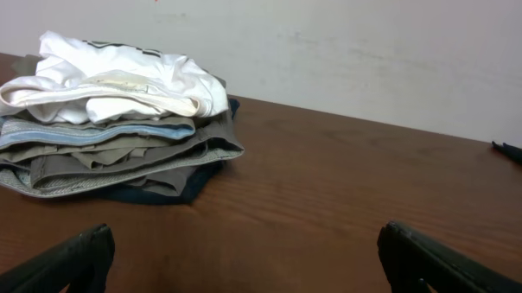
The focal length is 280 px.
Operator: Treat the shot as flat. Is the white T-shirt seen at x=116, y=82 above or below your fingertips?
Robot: above
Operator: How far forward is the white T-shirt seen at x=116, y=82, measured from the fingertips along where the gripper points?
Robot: 0.237 metres
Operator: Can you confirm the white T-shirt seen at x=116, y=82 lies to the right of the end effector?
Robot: nope
